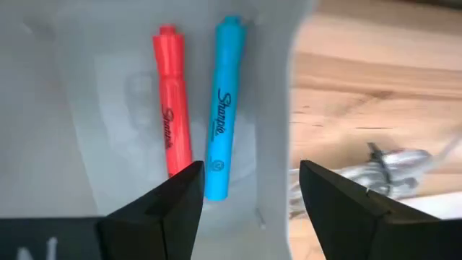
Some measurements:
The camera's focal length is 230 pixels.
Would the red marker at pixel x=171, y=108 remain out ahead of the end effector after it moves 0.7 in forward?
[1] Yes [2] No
1

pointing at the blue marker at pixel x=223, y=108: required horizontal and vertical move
0.6 in to the left and 0.8 in up.

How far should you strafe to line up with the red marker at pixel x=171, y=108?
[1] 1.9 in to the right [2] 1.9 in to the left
2

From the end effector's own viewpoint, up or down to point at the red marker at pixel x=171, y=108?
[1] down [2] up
2

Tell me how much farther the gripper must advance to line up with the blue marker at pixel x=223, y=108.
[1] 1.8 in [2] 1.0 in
1

